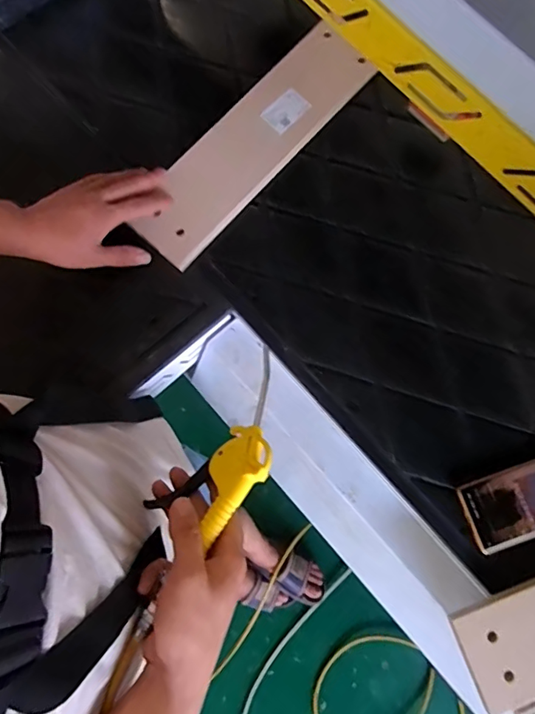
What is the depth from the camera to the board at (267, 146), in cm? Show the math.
Edge pixels: (347, 42), (151, 246)
Actual span across the view ~ 36.7 cm
Apparent span = sqrt((347 - 151)**2 + (246 - 42)**2) = 283 px
Focal length ~ 490 px
Depth = focal length * actual span / apparent span = 490 * 36.7 / 283 = 63.5 cm
